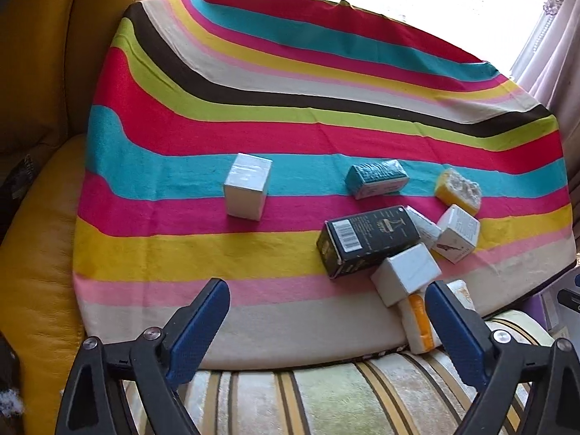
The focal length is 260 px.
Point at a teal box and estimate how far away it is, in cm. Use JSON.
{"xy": [377, 178], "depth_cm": 26.4}
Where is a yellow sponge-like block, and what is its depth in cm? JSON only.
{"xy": [458, 190], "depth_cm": 29.3}
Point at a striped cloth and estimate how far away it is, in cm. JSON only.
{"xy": [289, 129], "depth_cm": 32.6}
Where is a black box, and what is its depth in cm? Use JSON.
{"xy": [369, 241], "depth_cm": 20.3}
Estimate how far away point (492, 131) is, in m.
0.49
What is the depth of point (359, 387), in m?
0.15
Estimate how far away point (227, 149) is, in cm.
27.9
